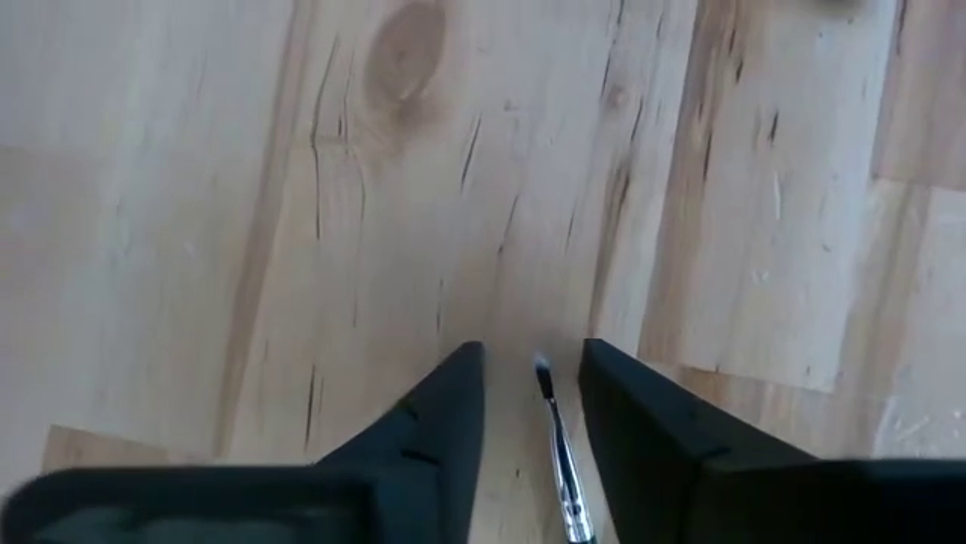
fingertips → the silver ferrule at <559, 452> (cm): 2.1
